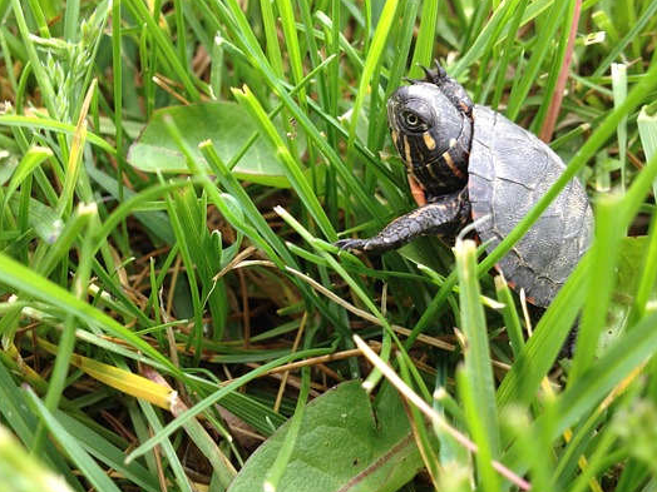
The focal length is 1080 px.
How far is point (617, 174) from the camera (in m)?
0.14
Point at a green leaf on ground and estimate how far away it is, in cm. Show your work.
Location: (201, 130)
Opposite edges: (141, 133), (272, 153)
Apparent span = √((272 − 141)² + (153 − 133)²) = 133 px
Physical span ≈ 1.6 cm
Depth = focal length × physical span ÷ apparent span = 1080 × 1.6 ÷ 133 = 13.0 cm
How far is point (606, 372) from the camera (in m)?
0.09
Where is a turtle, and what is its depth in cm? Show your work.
Location: (480, 185)
Opposite edges: (388, 100), (573, 268)
Apparent span = √((573 − 388)² + (268 − 100)²) = 250 px
Physical span ≈ 2.9 cm
Depth = focal length × physical span ÷ apparent span = 1080 × 2.9 ÷ 250 = 12.5 cm
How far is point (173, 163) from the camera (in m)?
0.13
